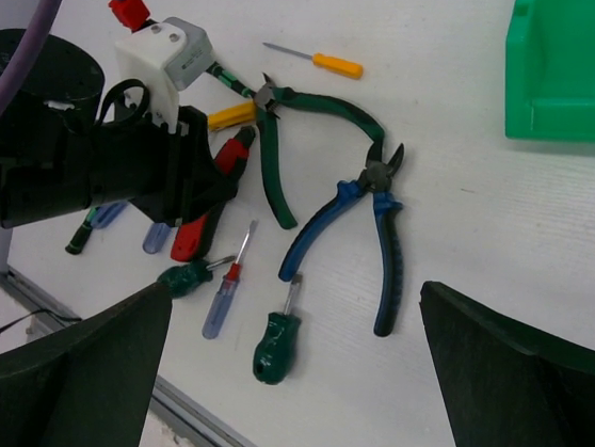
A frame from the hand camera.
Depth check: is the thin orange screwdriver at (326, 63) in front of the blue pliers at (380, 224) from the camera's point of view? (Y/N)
N
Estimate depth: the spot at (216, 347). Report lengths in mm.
424
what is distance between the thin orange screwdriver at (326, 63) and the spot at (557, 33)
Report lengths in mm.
174
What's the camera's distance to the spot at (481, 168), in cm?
29.6
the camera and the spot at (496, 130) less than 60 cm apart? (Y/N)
Y
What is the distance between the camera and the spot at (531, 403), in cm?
7.8
